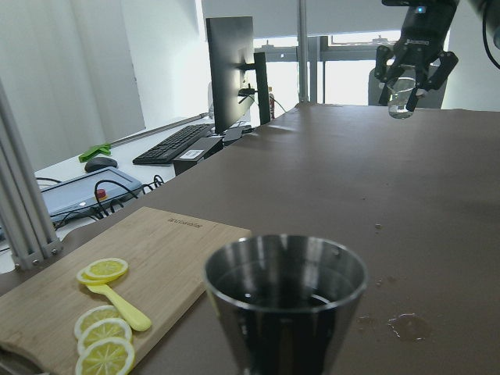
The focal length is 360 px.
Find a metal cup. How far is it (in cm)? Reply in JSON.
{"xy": [283, 292], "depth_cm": 11.9}
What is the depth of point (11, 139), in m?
0.509
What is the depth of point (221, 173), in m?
0.884
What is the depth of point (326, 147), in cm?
100.4
